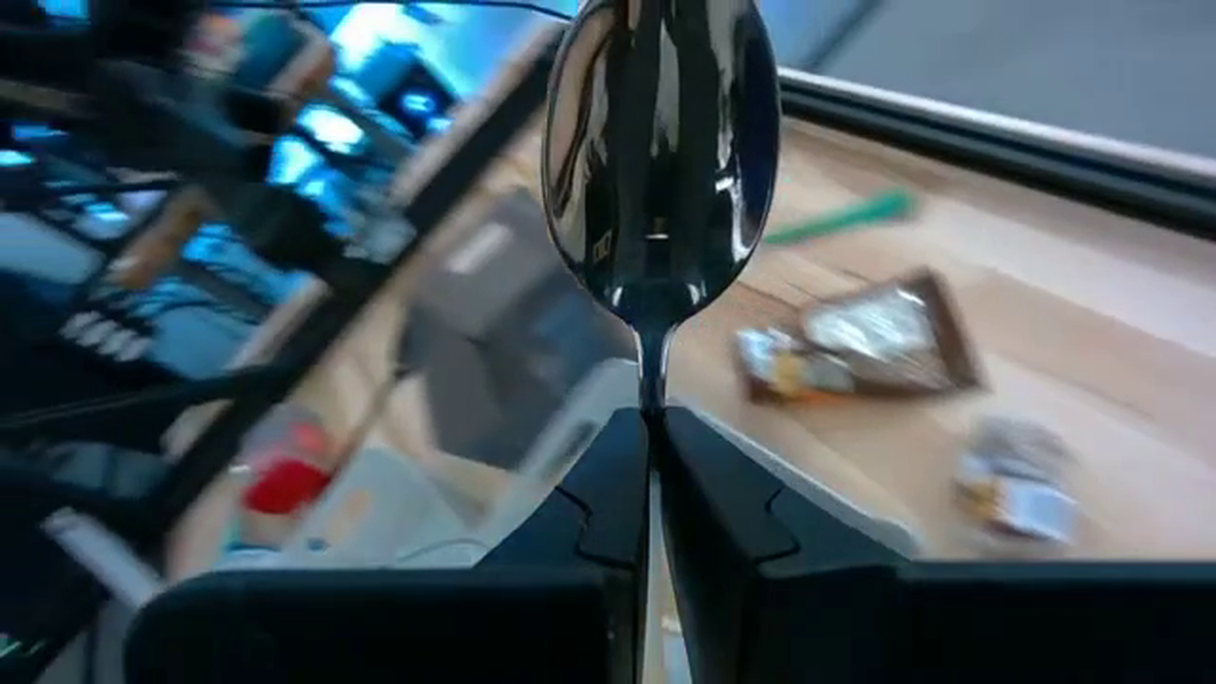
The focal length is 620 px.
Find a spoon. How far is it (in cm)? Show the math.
Position in the image: (665, 107)
Edges: (548, 217), (764, 217)
Size in pixels = 764 - 548 = 216 px
Actual size ≈ 3.6 cm
Depth = focal length · actual size / size in pixels = 620 · 3.6 / 216 = 10.3 cm
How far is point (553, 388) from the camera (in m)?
0.47
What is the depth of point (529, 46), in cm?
78.0
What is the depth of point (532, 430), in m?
0.46
